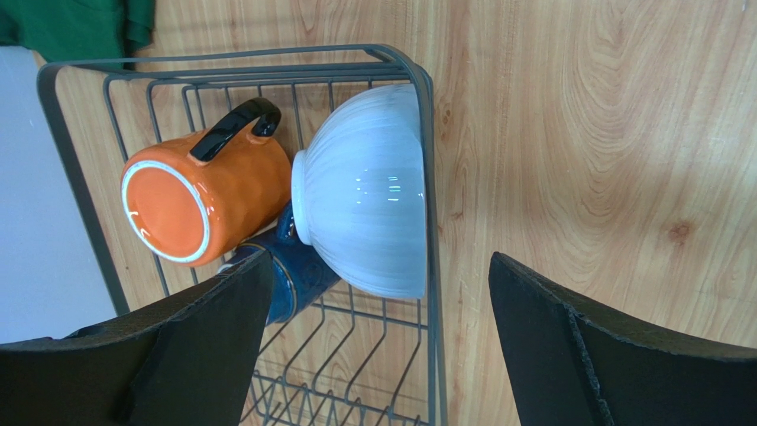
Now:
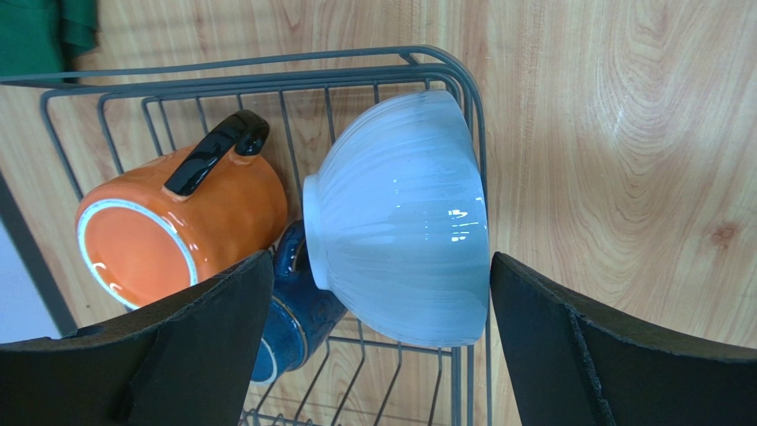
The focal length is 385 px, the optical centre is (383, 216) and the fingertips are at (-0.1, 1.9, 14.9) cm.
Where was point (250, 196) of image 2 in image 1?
[261, 171]
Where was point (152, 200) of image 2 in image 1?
[180, 163]
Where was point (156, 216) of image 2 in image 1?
[182, 177]
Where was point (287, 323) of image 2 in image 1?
[281, 280]
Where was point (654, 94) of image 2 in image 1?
[613, 99]
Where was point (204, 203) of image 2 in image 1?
[221, 170]
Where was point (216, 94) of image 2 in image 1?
[242, 84]
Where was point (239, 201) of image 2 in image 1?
[250, 173]
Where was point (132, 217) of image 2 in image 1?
[164, 176]
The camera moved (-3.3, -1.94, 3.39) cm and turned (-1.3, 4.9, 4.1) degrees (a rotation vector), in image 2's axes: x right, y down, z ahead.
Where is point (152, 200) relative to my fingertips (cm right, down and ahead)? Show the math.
In image 1: (180, 163)
Lens distortion: small
With the camera's turn undone = (180, 163) rotated by (1.3, -4.9, -4.1) degrees = (131, 168)
Shift in y = 168 - 200 = -32 px
Pixels from centre = 168 - 216 = -48 px
Depth = (focal length * move down - pixels from centre * move ahead) / shift = (385 * (-1.94) - (-48) * 3.39) / (-32) = (-746.9 - (-162.72)) / (-32) = -584.18 / (-32) = 18.3 cm
Right of the camera = (x - centre x) * depth / focal length = (152 - 383) * 18.3 / 385 = -11.0 cm
Down from the camera = (y - centre y) * depth / focal length = (200 - 216) * 18.3 / 385 = -0.8 cm
From the fingertips = (right, down, depth) - fingertips = (-11.0, -0.8, 18.3) - (-0.1, 1.9, 14.9) = (-10.9, -2.7, 3.4) cm
Is that point where the fingertips would close? no
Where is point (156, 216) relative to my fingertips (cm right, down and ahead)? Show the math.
In image 1: (182, 177)
Lens distortion: small
With the camera's turn undone = (182, 177) rotated by (1.3, -4.9, -4.1) degrees = (135, 182)
Shift in y = 182 - 216 = -34 px
Pixels from centre = 182 - 216 = -34 px
Depth = (focal length * move down - pixels from centre * move ahead) / shift = (385 * (-1.94) - (-34) * 3.39) / (-34) = (-746.9 - (-115.26)) / (-34) = -631.64 / (-34) = 18.6 cm
Right of the camera = (x - centre x) * depth / focal length = (156 - 383) * 18.6 / 385 = -11.0 cm
Down from the camera = (y - centre y) * depth / focal length = (216 - 216) * 18.6 / 385 = 0.0 cm
From the fingertips = (right, down, depth) - fingertips = (-11.0, 0.0, 18.6) - (-0.1, 1.9, 14.9) = (-10.9, -1.9, 3.7) cm
Is that point where the fingertips would close? no
